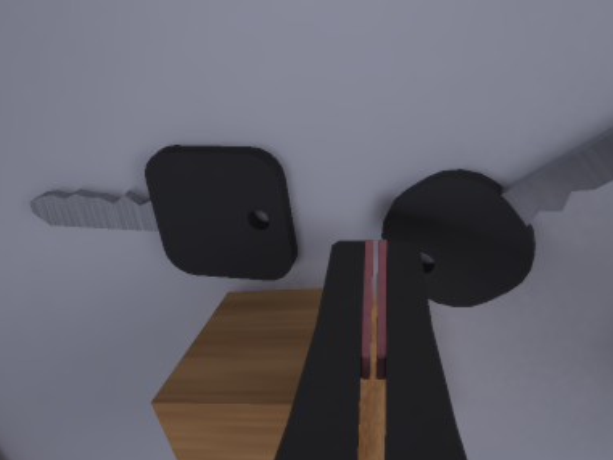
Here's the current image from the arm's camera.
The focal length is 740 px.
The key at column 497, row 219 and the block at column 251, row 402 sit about 4.7 centimetres from each other.
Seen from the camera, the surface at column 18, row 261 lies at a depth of 15.8 centimetres.
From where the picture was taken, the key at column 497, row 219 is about 11.3 centimetres away.
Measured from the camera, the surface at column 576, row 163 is 10.4 centimetres away.
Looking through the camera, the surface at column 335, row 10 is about 10.7 centimetres away.
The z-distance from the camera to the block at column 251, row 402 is 11.3 centimetres.
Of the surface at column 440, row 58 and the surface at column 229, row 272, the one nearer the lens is the surface at column 440, row 58.
